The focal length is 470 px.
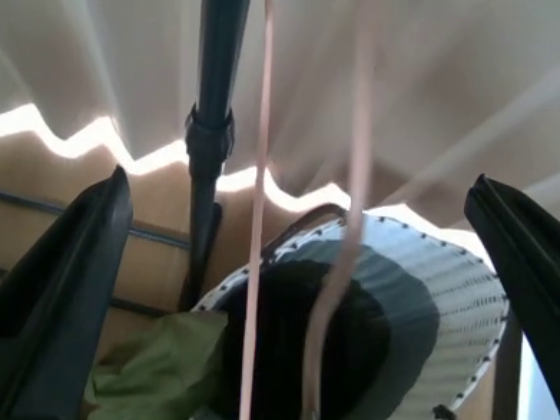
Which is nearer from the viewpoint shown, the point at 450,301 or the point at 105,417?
the point at 105,417

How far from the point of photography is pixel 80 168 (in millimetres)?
988

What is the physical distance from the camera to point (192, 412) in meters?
0.584

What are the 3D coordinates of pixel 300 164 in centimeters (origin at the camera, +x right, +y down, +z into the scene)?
(4.4, -9.7, 99.9)

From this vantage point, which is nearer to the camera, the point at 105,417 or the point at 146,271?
the point at 105,417

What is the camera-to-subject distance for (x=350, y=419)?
2.697 feet

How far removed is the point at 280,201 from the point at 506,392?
0.657 metres

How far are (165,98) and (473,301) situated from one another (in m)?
0.601

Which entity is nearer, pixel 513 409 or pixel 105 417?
pixel 105 417

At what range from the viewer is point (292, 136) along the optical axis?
889mm

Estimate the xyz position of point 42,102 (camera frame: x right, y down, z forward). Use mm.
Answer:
(-446, -202, 863)

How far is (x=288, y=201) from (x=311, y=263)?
193 millimetres

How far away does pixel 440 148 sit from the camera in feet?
2.825

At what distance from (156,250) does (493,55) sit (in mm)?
707

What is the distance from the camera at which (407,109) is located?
767 millimetres

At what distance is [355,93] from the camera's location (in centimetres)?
71.5

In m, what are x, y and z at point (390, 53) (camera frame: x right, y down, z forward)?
(0.149, -0.210, 0.629)

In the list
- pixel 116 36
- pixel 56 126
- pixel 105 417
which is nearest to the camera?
pixel 105 417

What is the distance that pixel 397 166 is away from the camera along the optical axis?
94.6 centimetres

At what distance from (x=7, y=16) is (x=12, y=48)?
0.085 meters

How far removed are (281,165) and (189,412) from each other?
578 mm

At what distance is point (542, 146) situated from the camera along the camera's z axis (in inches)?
30.52

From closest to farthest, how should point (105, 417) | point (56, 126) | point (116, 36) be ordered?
point (105, 417) < point (116, 36) < point (56, 126)
